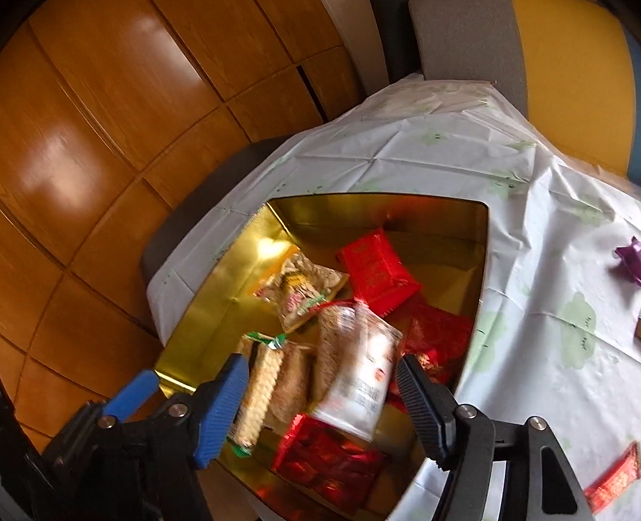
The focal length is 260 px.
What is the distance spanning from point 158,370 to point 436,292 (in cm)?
30.3

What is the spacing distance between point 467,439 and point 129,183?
0.924 meters

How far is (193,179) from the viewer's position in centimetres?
80.5

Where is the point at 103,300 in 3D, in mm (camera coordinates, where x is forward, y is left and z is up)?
(656, 729, -110)

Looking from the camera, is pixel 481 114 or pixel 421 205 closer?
pixel 421 205

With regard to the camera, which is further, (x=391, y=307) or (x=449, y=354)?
(x=391, y=307)

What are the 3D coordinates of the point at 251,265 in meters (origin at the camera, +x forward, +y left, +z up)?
(0.343, 0.092, -0.005)

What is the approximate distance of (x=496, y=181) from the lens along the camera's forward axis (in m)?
0.266

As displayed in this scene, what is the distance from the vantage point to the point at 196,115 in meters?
0.733

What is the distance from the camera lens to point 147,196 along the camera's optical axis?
703 mm

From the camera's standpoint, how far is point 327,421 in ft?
0.462

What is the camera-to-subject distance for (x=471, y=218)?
0.211 meters

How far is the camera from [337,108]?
1.143 meters

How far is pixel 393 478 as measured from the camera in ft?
0.435

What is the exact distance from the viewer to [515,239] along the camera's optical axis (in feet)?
0.691

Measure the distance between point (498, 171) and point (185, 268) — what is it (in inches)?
21.02

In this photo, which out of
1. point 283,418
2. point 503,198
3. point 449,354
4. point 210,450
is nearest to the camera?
point 210,450

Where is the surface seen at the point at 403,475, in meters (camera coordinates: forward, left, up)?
(0.131, -0.059, -0.148)

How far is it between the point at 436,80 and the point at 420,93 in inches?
9.75

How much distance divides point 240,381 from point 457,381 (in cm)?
11.7

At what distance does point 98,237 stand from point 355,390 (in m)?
0.868

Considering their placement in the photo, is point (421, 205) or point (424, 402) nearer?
point (424, 402)

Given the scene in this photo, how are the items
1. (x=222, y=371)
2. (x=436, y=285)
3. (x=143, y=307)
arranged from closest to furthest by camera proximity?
(x=222, y=371) → (x=436, y=285) → (x=143, y=307)
